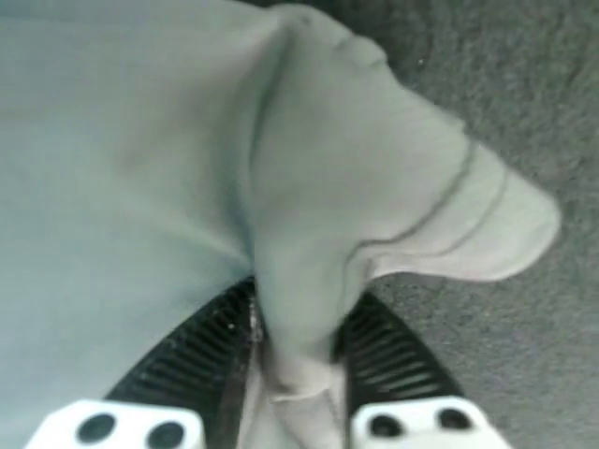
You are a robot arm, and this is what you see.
depth at the surface at (138, 381) ... 8.8 cm.
the surface at (16, 256) depth from viewpoint ... 12.9 cm.
closest between the surface at (125, 385) and the surface at (88, 75) ... The surface at (125, 385).
est. distance the surface at (16, 256) to the surface at (550, 377) ... 18.7 cm.
